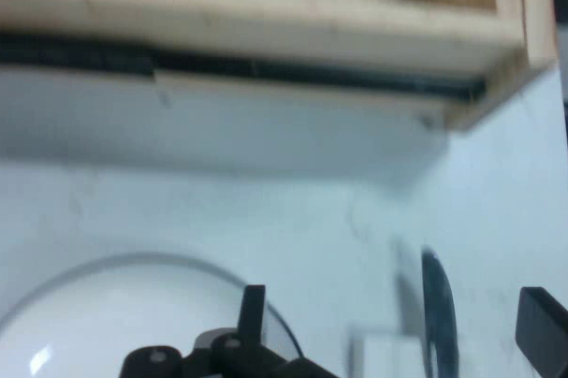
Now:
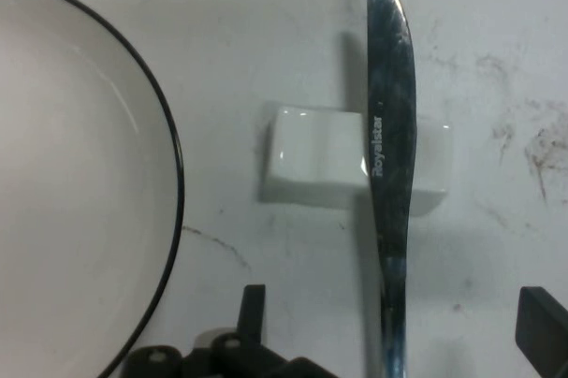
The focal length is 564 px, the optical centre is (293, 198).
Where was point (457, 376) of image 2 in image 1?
out of view
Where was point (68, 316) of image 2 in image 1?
out of view
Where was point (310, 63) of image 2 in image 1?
[376, 295]
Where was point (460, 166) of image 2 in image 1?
[482, 369]
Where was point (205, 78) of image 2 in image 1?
[305, 308]
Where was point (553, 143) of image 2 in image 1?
hidden
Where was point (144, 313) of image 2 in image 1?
out of view
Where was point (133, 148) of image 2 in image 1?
hidden
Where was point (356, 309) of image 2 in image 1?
out of view
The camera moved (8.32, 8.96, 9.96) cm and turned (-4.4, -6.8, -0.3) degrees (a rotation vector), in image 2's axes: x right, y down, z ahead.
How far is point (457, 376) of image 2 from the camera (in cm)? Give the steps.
Same point in image 1: out of view, so can't triangulate
Depth ≈ 21.4 cm
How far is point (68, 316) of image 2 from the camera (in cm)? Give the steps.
Same point in image 1: out of view, so can't triangulate
Depth ≈ 21.0 cm
